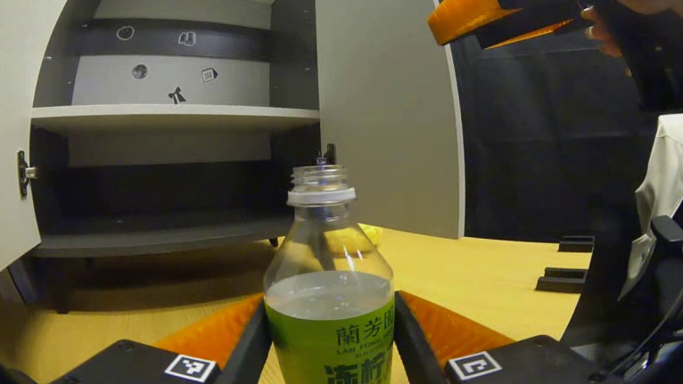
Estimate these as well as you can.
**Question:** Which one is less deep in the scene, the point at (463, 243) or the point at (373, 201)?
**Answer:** The point at (373, 201)

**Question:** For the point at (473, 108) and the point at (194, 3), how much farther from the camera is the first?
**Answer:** 47.5 centimetres

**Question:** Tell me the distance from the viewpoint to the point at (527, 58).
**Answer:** 80.8 centimetres

